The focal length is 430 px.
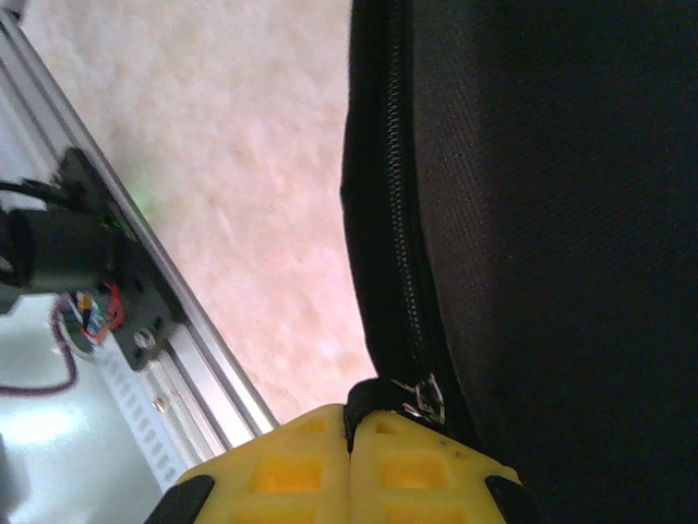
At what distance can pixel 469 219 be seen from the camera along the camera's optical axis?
0.382 ft

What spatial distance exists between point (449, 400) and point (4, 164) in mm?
542

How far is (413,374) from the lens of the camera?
11.4 cm

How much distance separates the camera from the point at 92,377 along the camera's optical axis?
37.3 cm

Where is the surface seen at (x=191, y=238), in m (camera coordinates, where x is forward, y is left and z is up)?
(0.298, 0.110, 0.020)

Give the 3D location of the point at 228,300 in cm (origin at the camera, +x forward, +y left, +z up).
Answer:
(28.0, 7.9, -2.2)

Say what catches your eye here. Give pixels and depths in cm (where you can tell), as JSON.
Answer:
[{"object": "rail", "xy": [196, 349], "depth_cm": 29.9}, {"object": "bag", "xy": [545, 218]}]

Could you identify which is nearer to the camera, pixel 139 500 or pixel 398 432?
pixel 398 432

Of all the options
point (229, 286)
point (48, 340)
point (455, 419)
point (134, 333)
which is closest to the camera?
point (455, 419)

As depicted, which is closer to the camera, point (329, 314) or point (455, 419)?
point (455, 419)

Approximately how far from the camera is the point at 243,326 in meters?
0.273

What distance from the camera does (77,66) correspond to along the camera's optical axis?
37.1cm

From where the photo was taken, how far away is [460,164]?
0.115m

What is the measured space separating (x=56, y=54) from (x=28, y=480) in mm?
428

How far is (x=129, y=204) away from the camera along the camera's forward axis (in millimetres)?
336

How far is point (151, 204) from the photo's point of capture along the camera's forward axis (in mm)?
321

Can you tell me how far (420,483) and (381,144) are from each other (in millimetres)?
81

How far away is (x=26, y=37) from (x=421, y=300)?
51.4 cm
